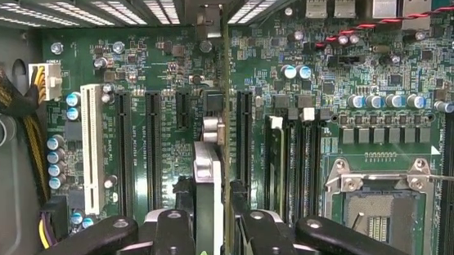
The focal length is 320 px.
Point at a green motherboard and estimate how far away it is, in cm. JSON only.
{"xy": [324, 73], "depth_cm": 21.7}
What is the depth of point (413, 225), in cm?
22.4
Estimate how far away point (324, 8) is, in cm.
19.8
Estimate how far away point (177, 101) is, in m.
0.215
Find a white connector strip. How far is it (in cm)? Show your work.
Pixel: (92, 138)
Opposite edges: (91, 84), (94, 214)
Apparent span = √((94 − 91)² + (214 − 84)²) = 130 px
Physical span ≈ 8.6 cm
Distance from the camera = focal length × physical span / apparent span = 320 × 8.6 / 130 = 21.2 cm
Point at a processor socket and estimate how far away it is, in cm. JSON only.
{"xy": [377, 203], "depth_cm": 22.2}
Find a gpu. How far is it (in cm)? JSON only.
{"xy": [206, 186], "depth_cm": 13.2}
